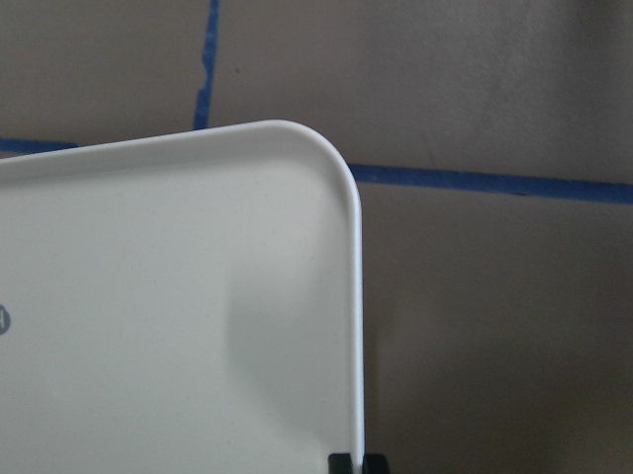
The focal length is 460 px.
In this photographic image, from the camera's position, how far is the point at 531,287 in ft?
0.766

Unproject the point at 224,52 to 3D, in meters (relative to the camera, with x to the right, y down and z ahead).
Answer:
(-0.060, -0.117, 0.292)

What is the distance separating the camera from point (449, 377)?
0.241 m

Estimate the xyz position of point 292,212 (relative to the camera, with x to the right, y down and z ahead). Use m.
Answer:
(-0.011, -0.010, 0.193)

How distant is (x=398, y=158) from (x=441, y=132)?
0.027m

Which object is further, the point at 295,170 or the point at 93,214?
the point at 93,214

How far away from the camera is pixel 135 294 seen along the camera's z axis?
0.212 meters

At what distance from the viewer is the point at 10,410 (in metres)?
0.231

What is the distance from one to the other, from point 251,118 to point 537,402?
8.84 inches

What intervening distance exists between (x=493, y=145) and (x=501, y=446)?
6.13 inches

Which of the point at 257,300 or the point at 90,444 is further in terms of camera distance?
the point at 90,444

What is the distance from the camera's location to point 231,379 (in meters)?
0.195

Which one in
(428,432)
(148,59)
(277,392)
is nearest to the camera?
(277,392)

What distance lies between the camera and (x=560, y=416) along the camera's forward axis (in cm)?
22.6

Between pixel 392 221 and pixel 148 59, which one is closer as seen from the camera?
pixel 392 221

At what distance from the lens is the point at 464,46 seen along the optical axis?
251mm

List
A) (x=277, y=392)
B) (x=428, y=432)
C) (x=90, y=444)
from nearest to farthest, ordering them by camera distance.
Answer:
(x=277, y=392), (x=90, y=444), (x=428, y=432)

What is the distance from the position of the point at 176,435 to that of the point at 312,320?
0.271 feet

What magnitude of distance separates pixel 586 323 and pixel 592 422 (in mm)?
48

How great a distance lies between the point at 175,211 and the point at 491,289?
0.534ft

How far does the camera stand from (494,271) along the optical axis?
9.40 inches

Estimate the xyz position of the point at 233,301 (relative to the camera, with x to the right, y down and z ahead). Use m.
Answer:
(-0.036, 0.028, 0.196)

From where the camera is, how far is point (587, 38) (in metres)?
0.234
